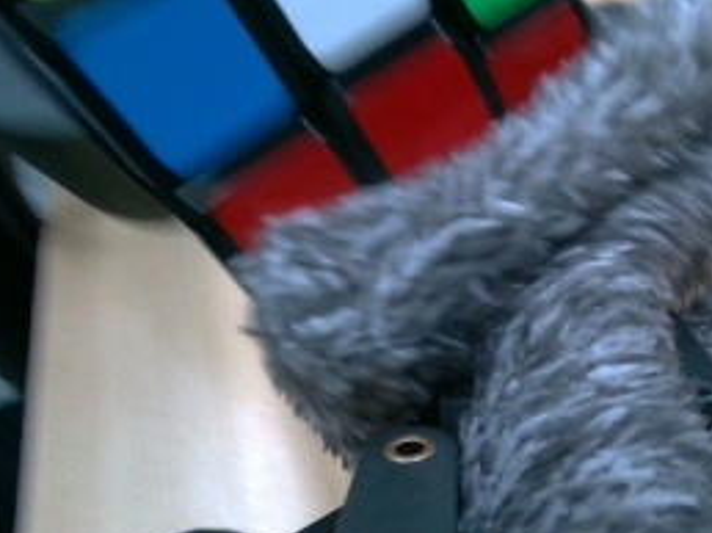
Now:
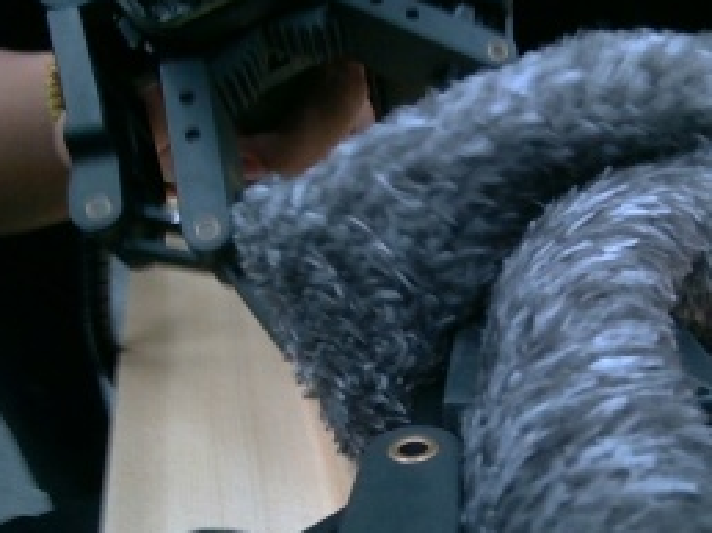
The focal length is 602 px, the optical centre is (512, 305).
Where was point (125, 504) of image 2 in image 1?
[54, 402]
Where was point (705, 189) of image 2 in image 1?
moved
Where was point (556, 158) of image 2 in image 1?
moved
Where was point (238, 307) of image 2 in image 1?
hidden
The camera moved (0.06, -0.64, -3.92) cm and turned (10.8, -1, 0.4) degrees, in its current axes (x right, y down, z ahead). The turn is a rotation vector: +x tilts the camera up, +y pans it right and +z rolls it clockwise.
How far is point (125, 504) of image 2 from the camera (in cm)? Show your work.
Match in image 1: (54, 402)
Lens distortion: small
With the camera's turn undone = (54, 402) rotated by (-10.8, 1, -0.4) degrees = (49, 525)
Shift in x = 49 − 125 = -76 px
Pixels from centre = 49 − 512 = -463 px
Depth = (focal length × move right − pixels from centre × move ahead) ÷ shift = (602 × 0.06 − (-463) × (-3.92)) ÷ (-76) = (36.12 − 1814.96) ÷ (-76) = -1778.84 ÷ (-76) = 23.4 cm
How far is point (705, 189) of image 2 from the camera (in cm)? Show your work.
Match in image 1: it moved, so can't triangulate
Depth ≈ 8.9 cm
